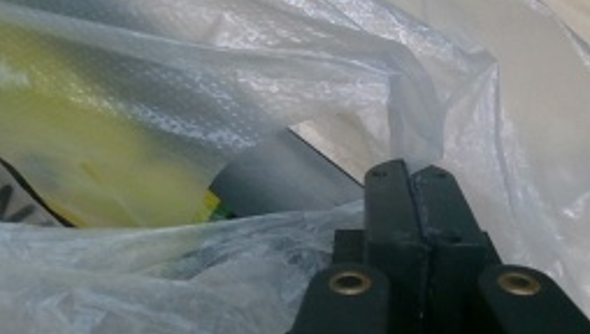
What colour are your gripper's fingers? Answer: Black
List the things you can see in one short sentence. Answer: I can see clear plastic wrapping, something yellow and grey beneath it, and my gripper's fingers.
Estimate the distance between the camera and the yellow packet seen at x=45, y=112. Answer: It's about 163 mm away.
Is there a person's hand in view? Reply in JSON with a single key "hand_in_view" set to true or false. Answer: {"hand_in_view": false}
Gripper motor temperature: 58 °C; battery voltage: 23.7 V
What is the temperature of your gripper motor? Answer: 58 °C
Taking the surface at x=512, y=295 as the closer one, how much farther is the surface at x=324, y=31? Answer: It's 127 mm deeper.
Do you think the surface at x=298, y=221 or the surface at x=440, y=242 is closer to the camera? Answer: It looks like the surface at x=440, y=242 is nearer.
